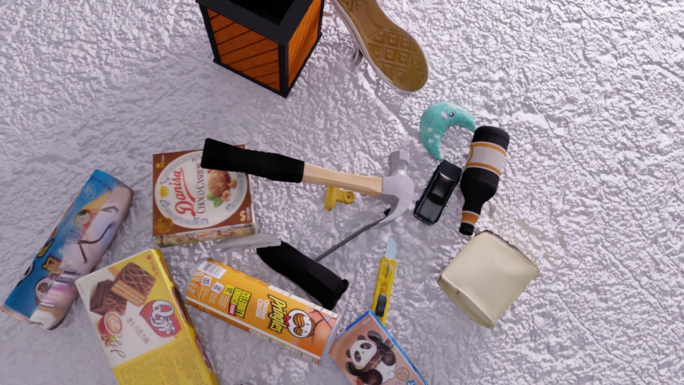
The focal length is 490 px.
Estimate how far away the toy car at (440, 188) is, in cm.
80.7
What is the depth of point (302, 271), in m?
0.718
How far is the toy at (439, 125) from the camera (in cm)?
83.8
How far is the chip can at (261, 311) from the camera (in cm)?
70.1
